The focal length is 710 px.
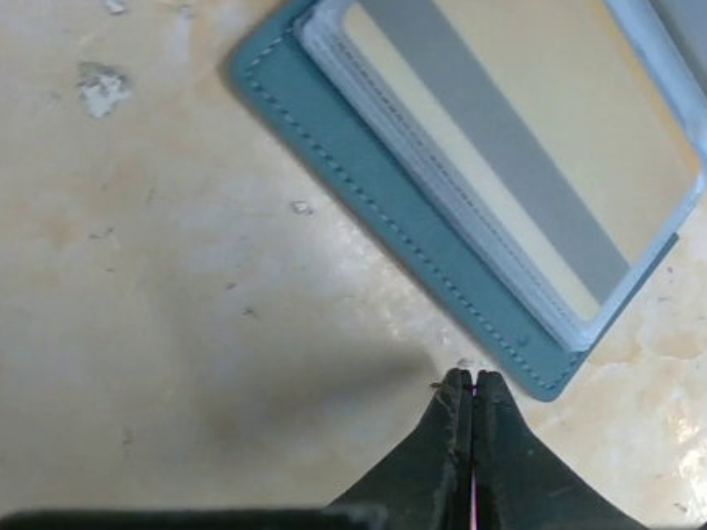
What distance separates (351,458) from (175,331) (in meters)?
0.045

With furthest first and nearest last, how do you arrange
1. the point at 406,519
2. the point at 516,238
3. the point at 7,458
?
1. the point at 516,238
2. the point at 7,458
3. the point at 406,519

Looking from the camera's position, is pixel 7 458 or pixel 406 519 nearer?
pixel 406 519

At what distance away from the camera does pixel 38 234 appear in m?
0.127

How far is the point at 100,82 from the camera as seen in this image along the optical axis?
0.129 metres

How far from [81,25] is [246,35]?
0.027m

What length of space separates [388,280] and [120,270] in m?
0.051

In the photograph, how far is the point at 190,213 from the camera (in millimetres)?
135

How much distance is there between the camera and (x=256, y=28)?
13.7 centimetres

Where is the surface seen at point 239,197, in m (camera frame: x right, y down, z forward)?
(-0.020, -0.013, 0.138)

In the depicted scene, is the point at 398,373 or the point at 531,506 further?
the point at 398,373

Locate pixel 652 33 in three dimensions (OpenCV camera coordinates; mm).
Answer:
(71, -56, 162)

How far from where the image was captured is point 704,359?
18.7 cm

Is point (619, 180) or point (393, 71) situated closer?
point (393, 71)

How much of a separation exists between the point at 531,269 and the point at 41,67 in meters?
0.098

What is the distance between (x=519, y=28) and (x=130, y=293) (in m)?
0.093

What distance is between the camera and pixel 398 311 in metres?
0.151

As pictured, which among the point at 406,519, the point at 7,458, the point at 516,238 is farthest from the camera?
the point at 516,238

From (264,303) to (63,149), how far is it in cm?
4.3

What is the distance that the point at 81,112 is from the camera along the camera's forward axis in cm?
12.8

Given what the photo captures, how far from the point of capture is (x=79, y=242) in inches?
5.08

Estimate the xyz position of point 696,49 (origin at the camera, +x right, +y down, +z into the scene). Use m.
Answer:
(0.084, -0.054, 0.165)

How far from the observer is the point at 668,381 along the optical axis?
18.2cm
